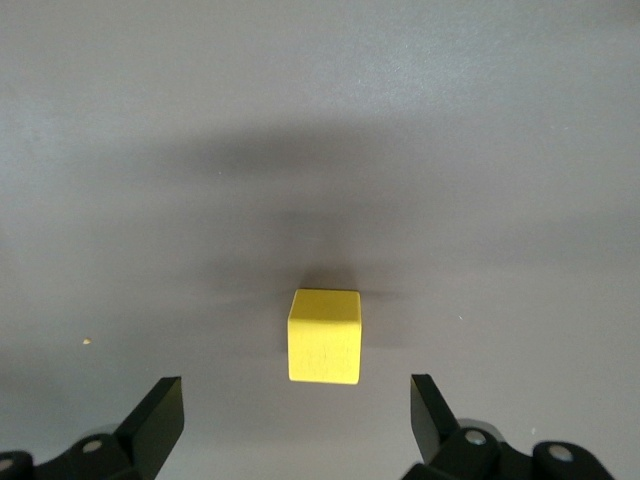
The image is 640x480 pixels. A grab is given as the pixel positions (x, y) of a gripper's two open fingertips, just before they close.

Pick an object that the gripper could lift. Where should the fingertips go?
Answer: [[279, 327], [373, 331]]

